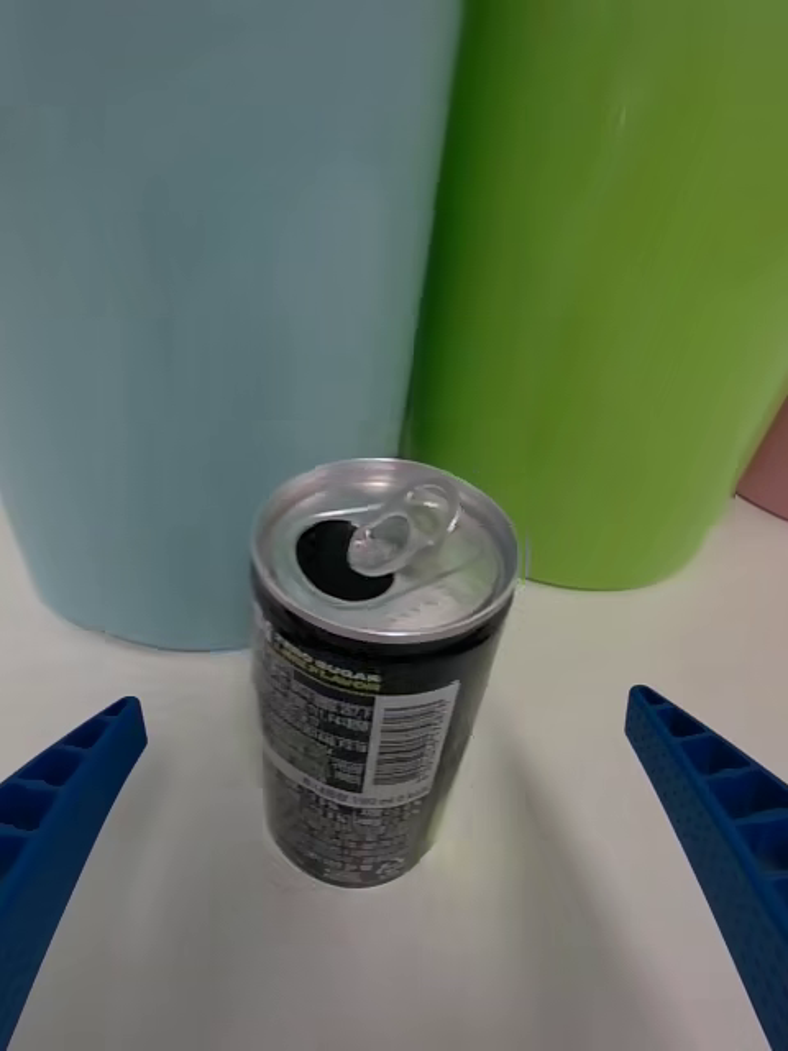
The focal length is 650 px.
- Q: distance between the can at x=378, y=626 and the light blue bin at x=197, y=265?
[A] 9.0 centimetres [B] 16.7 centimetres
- A
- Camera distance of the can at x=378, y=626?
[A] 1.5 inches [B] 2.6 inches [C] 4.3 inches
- C
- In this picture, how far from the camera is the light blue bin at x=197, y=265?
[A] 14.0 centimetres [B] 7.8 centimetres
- A
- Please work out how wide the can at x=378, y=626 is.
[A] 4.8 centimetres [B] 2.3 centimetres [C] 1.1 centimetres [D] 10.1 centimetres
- A
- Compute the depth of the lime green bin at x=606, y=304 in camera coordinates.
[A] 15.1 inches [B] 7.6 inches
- B
